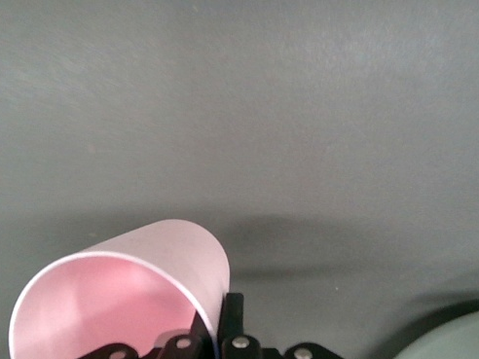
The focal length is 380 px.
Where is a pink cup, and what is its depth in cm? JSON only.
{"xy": [134, 289], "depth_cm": 20.4}
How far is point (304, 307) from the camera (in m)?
0.272
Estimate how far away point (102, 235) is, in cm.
27.1
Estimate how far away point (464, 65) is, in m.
0.242
